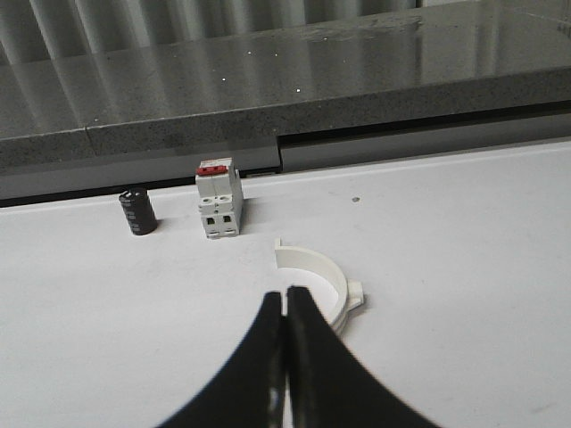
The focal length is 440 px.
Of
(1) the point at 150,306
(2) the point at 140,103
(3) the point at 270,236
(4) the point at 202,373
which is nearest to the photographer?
(4) the point at 202,373

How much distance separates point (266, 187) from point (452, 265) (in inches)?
9.90

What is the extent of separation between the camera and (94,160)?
1.897ft

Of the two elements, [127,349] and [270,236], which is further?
[270,236]

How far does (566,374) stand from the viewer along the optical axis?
27.8cm

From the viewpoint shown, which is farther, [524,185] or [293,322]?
[524,185]

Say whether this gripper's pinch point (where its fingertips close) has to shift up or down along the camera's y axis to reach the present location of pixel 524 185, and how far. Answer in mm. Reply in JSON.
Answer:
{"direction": "up", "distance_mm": 52}

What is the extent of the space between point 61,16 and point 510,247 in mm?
1100

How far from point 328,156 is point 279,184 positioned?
7.8 centimetres

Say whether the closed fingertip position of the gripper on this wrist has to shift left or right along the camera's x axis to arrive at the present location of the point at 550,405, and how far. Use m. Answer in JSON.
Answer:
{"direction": "right", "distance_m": 0.156}

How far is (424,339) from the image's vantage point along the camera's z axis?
317 millimetres

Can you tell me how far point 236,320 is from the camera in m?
0.360

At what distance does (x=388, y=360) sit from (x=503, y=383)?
0.071m

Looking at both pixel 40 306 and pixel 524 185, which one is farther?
pixel 524 185

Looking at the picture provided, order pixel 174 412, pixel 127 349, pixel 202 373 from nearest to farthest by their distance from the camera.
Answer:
1. pixel 174 412
2. pixel 202 373
3. pixel 127 349

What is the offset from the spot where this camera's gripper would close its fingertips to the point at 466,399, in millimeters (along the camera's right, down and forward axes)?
(110, 89, 157)

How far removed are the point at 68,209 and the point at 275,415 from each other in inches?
22.87

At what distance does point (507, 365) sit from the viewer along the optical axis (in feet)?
0.953

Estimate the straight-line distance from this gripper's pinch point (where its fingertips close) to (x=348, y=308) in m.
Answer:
0.232

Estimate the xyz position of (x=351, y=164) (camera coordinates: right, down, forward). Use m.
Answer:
(0.092, -0.052, 0.581)

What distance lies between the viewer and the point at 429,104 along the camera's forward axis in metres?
0.525

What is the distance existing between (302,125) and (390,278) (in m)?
0.237

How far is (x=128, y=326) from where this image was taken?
1.213ft

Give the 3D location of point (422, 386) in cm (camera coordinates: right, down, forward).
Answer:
(9.0, 11.8, 28.5)

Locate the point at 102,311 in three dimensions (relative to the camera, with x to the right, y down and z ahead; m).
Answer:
(-0.159, 0.095, 0.391)

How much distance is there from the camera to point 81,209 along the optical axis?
1.872 ft

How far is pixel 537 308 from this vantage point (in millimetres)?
329
